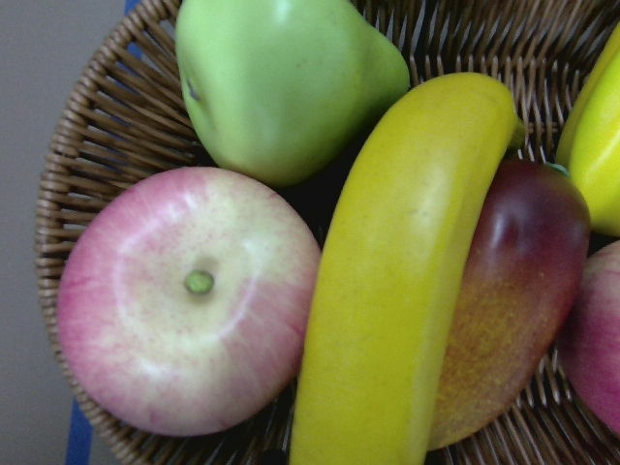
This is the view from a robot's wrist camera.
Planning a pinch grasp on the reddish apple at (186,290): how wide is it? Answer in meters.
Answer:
0.069
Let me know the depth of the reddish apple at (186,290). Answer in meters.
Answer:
0.120
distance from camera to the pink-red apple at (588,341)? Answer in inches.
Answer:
6.1
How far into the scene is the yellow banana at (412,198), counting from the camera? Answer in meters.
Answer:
0.118
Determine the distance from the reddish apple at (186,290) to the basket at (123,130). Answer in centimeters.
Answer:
8.4
